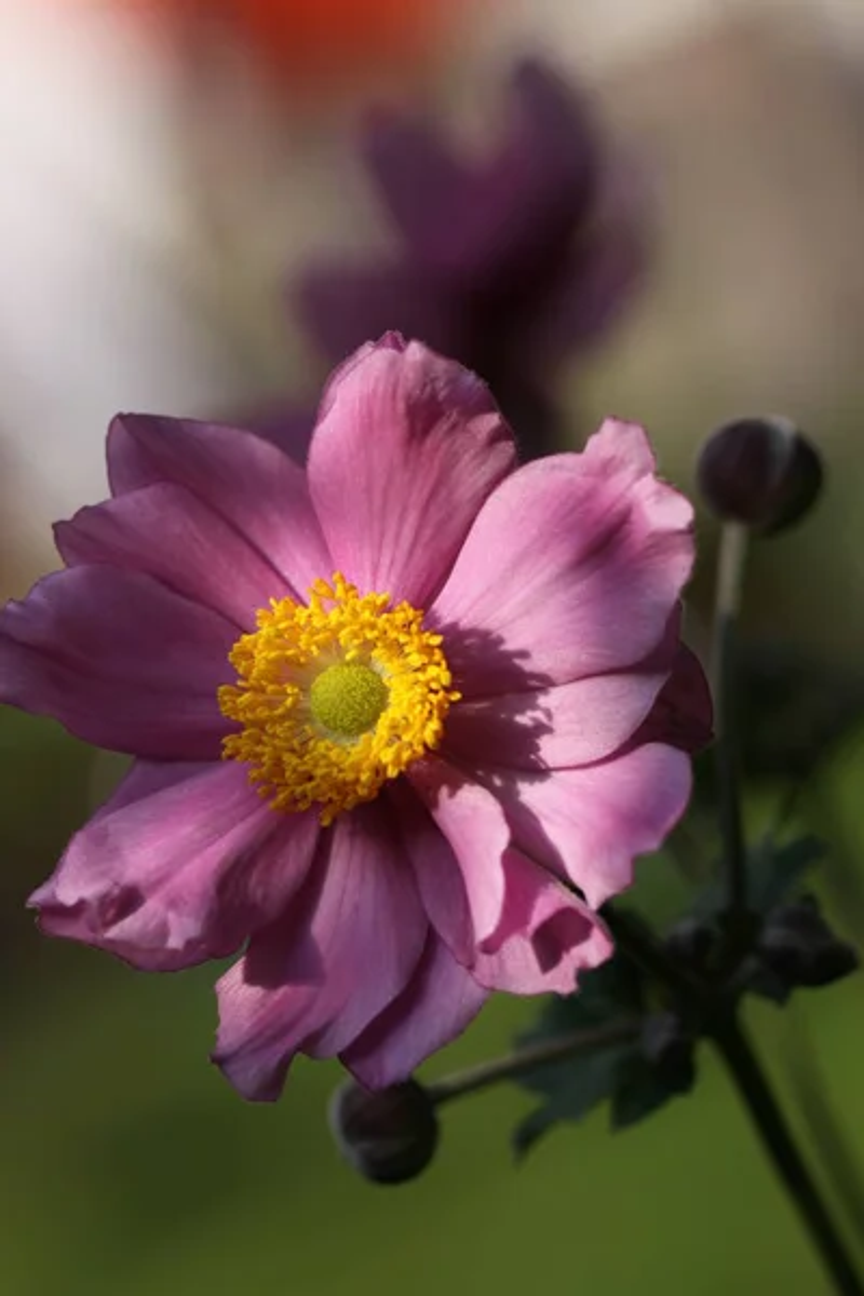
Operator: what's the real distance the flower stem @ (724, 718) to the round flower bud @ (759, 474)
Reply in plain English.
Robot: Close to 25 mm.
Operator: What's the z-distance of the point at (137, 599) from the camera? Reply in plain English.
Robot: The camera is 205 mm from the point at (137, 599).
Operator: Verify: the green leaf @ (765, 875) has smaller depth from the camera than the point at (554, 914). Return a boolean.
Robot: False
Operator: Give me the range from the camera to the pink petal @ (325, 957). Reply in plain English.
Robot: I'd estimate 200 mm.
